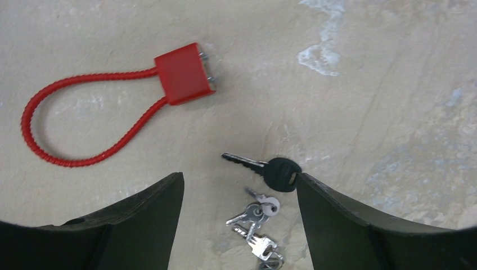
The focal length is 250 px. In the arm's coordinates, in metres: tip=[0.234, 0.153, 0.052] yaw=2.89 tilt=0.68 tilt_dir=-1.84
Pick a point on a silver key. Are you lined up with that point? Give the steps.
Silver key: pixel (264, 246)
Spot straight below the gripper: (239, 165)
Offset right in the image ≈ 0.020 m
Offset up in the image ≈ -0.070 m
Image right, in the arm's axes = (cos(yaw), sin(yaw)) = (cos(2.89), sin(2.89)) = (-0.969, 0.249)
Image up, in the arm's axes = (-sin(yaw), cos(yaw)) = (-0.249, -0.969)
Move = offset right × image right + offset up × image up = 0.020 × (-0.969, 0.249) + (-0.070) × (-0.249, -0.969) = (-0.002, 0.073) m
Goal = tip + move = (0.234, 0.153) + (-0.002, 0.073) = (0.232, 0.226) m
Distance to move = √((-0.002)² + 0.073²) = 0.073 m
Lined up (within 0.02 m)? 0.073 ≥ 0.02, so no
